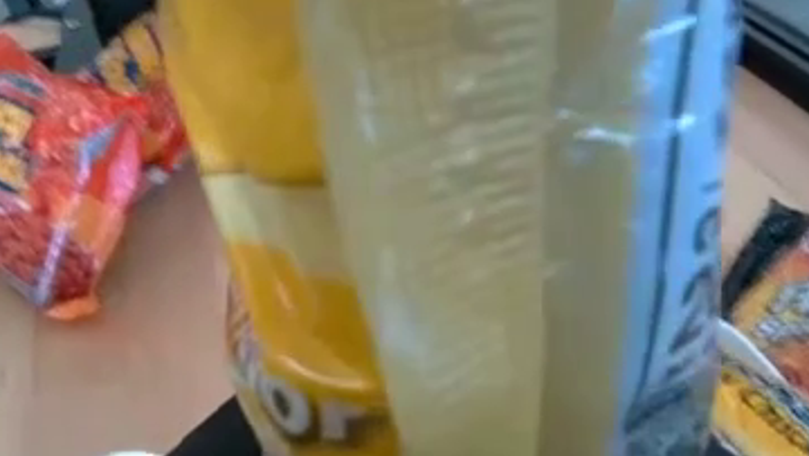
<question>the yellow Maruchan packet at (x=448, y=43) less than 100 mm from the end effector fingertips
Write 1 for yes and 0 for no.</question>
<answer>1</answer>
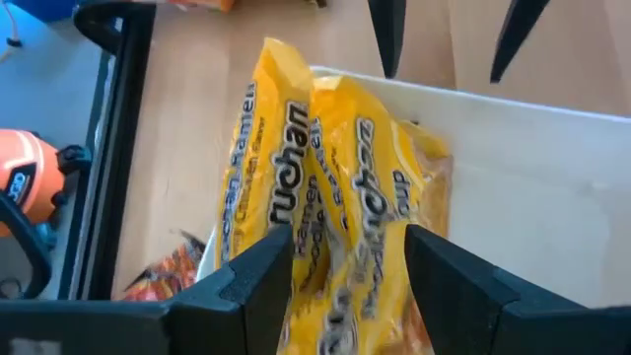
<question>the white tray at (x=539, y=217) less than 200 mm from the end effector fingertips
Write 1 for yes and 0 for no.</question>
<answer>1</answer>
